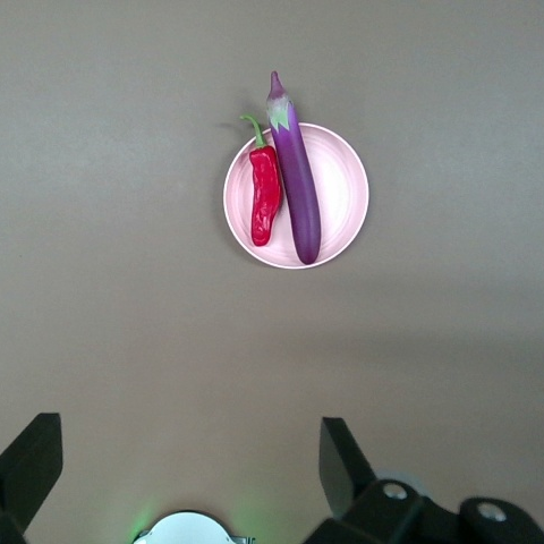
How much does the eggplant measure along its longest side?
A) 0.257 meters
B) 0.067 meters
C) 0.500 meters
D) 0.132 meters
A

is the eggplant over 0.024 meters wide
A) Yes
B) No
A

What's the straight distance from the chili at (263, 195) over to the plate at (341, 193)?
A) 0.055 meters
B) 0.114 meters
B

